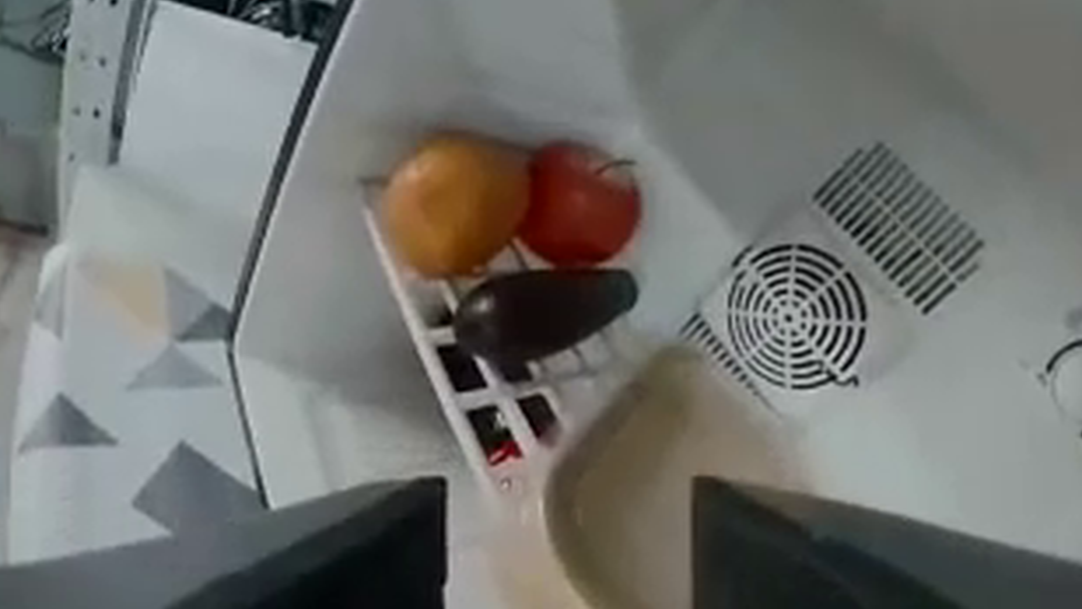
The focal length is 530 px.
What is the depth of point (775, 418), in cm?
27.4
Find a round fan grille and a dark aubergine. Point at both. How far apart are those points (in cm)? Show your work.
Round fan grille: pixel (789, 313), depth ~ 27.4 cm
Dark aubergine: pixel (544, 313), depth ~ 25.2 cm
Gap across the image ~ 13.2 cm
Depth gap = 27.4 - 25.2 = 2.2 cm
Total distance = sqrt(gap across the image**2 + depth gap**2) = sqrt(13.2**2 + 2.2**2) = 13.4 cm
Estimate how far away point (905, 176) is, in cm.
24.7
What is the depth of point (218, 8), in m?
1.029
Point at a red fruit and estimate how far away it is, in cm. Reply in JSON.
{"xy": [579, 201], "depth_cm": 30.3}
